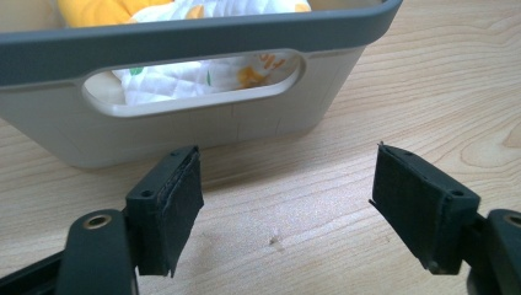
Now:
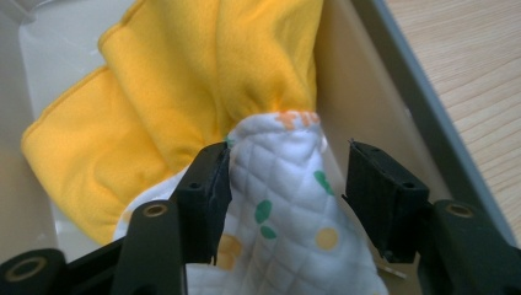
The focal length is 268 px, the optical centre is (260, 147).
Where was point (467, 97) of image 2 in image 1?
[408, 40]
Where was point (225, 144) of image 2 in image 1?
on the gripper
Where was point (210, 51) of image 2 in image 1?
out of view
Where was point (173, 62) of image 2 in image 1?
out of view
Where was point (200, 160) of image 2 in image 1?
on the gripper
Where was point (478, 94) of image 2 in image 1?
[416, 40]
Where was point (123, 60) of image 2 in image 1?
out of view
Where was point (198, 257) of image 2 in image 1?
on the gripper
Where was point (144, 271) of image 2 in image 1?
on the gripper
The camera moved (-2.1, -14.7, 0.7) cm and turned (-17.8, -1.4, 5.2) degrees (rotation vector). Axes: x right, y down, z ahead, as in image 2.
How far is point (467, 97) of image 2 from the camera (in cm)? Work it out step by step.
Match in image 1: (408, 40)
Lens distortion: small
With the camera's turn undone = (408, 40) rotated by (17.8, 1.4, -5.2) degrees = (433, -95)
Parallax in y = -95 − 97 = -192 px
Pixels from centre = -95 − 147 = -242 px
Depth = (focal length × move down − pixels from centre × move ahead) ÷ parallax = (268 × (-14.7) − (-242) × 0.7) ÷ (-192) = (-3939.6 − (-169.4)) ÷ (-192) = -3770.2 ÷ (-192) = 19.6 cm
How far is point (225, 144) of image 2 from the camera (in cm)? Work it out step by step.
Match in image 1: it moves with the camera, so can't triangulate
Depth by eye ≈ 9.1 cm
